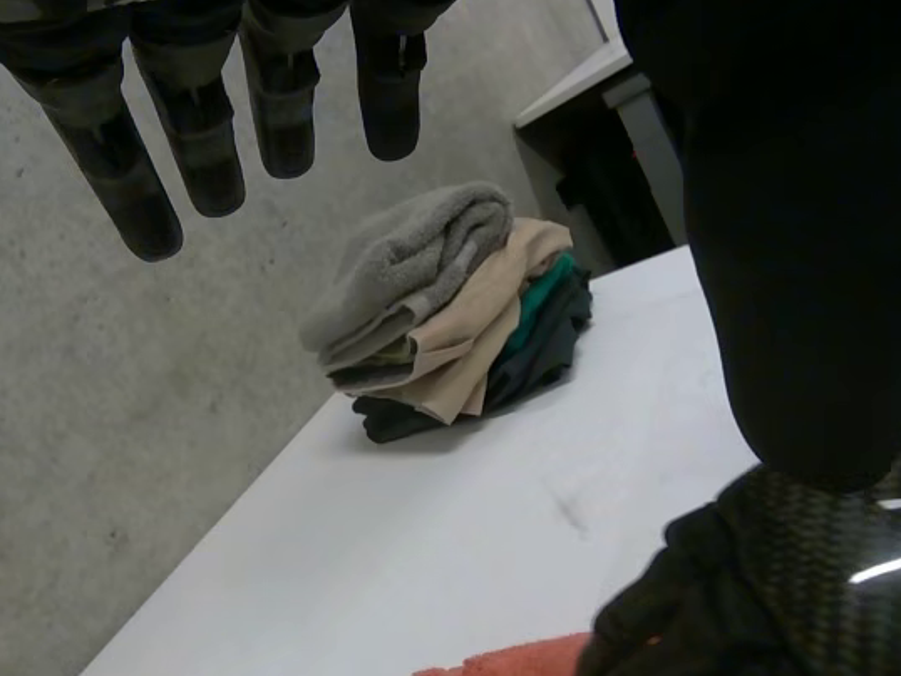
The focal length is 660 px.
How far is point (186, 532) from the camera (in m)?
0.770
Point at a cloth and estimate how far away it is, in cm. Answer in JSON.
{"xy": [414, 253], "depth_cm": 56.2}
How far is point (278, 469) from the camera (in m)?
0.831
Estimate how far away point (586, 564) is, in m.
0.376
